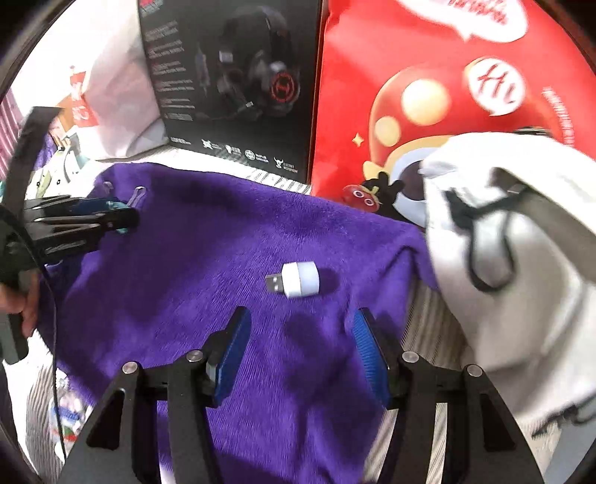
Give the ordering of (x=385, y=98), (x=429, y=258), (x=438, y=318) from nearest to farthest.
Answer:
(x=385, y=98)
(x=429, y=258)
(x=438, y=318)

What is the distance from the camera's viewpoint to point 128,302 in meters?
0.15

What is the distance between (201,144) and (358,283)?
0.23 m

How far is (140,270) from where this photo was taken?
16.1 centimetres

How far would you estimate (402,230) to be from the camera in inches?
5.63

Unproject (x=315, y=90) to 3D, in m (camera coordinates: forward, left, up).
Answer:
(0.133, -0.009, 0.116)

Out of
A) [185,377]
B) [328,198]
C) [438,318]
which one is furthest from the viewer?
[328,198]

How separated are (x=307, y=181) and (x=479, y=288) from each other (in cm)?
17.8

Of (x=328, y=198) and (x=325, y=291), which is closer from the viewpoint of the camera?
(x=325, y=291)

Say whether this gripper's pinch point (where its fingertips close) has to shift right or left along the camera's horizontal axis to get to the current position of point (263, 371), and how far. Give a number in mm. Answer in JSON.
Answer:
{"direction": "left", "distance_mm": 26}

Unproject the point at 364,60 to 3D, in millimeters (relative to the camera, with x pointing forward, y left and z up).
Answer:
(91, -35, 109)

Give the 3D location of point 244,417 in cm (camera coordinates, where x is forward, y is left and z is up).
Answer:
(11.4, 3.7, -10.3)

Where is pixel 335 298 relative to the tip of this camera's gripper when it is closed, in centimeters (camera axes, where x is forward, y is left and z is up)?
(2.6, -2.1, 0.5)

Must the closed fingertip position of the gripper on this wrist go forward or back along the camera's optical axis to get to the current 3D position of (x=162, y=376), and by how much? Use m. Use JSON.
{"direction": "back", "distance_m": 0.067}

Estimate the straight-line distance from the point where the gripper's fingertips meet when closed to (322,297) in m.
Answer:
0.03

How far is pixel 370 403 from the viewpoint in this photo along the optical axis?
0.11 metres

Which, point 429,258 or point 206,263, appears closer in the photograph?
point 429,258

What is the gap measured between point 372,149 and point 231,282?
0.444 ft

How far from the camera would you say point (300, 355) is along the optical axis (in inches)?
5.34

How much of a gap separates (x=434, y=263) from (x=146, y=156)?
353 mm

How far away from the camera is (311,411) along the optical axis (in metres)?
0.12

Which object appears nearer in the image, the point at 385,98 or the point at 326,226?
the point at 385,98

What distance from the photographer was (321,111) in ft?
0.46

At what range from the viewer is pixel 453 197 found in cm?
8.3

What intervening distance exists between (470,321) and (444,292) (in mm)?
21

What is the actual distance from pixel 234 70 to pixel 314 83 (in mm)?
71

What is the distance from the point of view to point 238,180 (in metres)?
0.17
